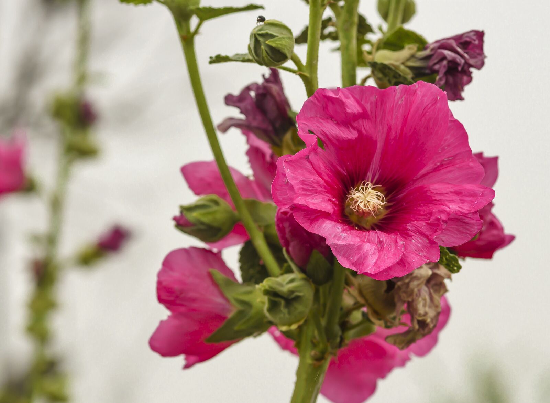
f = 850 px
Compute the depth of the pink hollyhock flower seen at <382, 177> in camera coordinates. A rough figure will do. 14 inches
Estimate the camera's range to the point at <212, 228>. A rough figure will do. 15 inches
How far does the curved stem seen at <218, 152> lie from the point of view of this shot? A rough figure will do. 15 inches
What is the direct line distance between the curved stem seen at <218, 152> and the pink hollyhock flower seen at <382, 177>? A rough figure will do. 3 inches
